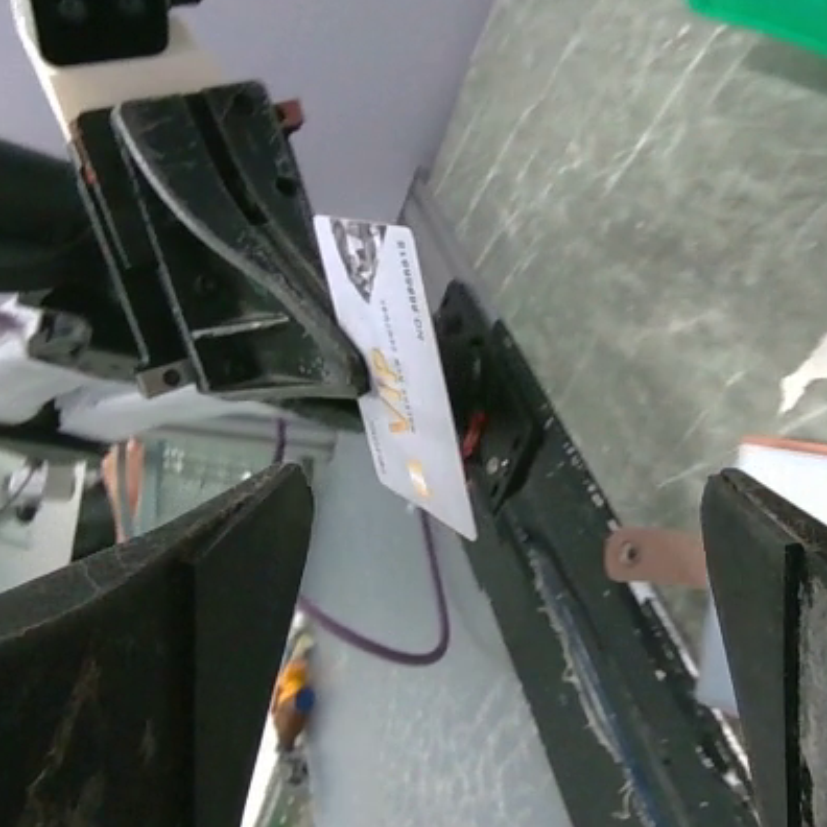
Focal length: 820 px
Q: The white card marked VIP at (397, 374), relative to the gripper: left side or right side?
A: left
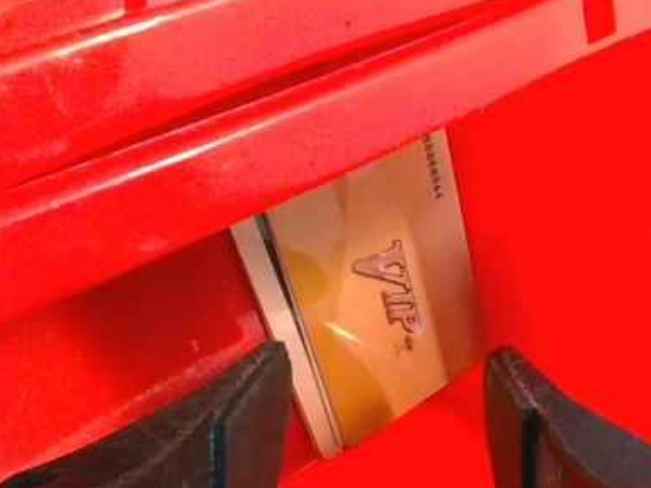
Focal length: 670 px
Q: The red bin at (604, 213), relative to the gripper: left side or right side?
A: right
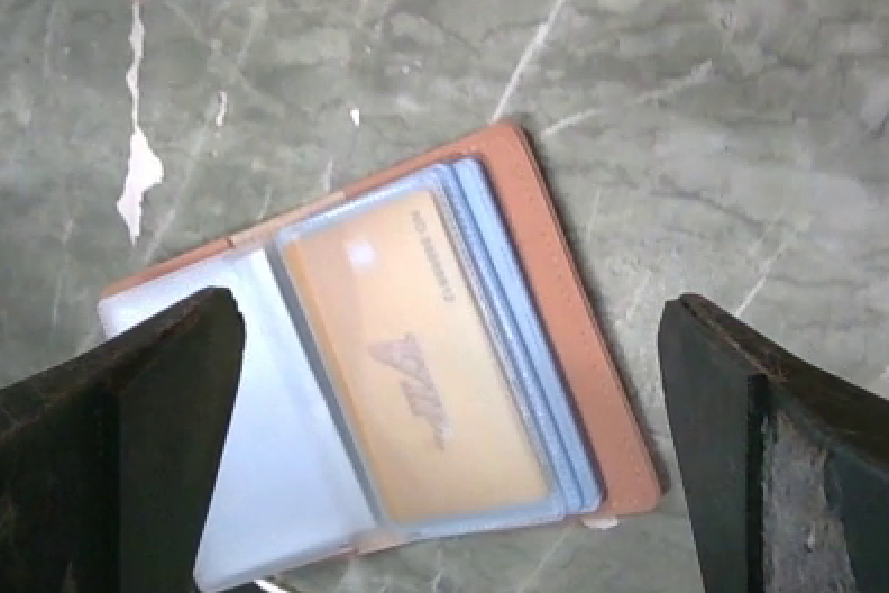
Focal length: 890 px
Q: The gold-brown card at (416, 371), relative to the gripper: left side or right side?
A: left
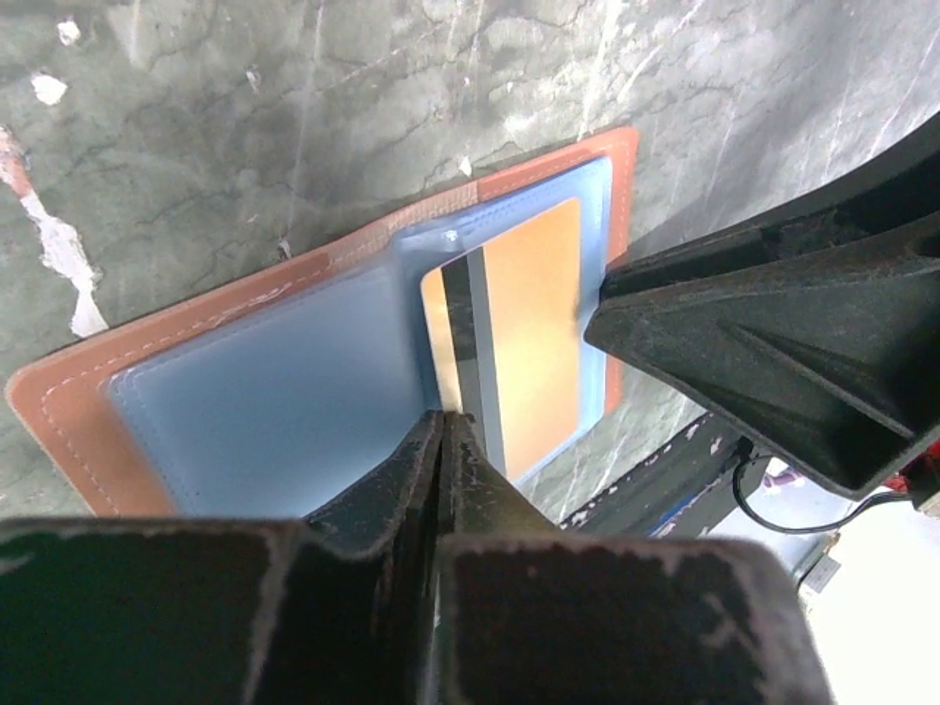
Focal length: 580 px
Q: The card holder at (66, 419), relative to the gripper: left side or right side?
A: left
